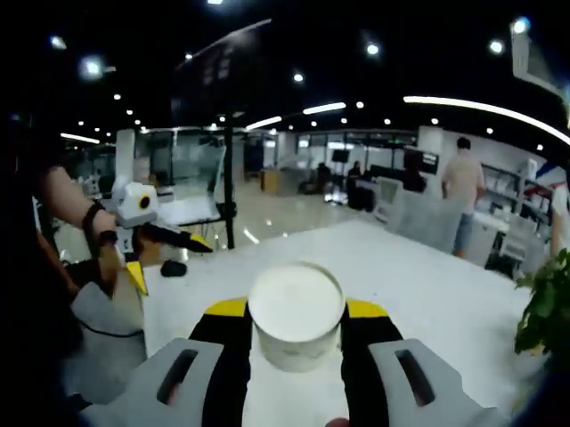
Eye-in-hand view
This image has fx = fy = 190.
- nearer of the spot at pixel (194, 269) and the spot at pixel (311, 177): spot at pixel (194, 269)
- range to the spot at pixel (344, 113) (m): 4.84
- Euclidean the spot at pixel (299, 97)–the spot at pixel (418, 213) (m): 4.32
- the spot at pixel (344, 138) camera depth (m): 5.17
